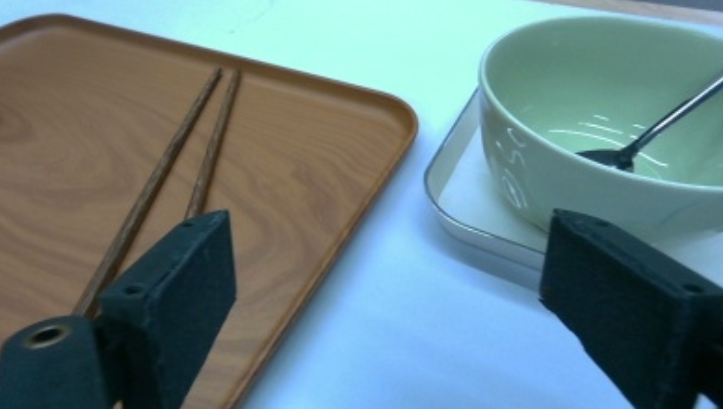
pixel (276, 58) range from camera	32 cm.
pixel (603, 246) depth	8 cm.
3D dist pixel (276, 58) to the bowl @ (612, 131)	24 cm.
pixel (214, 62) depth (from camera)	30 cm.
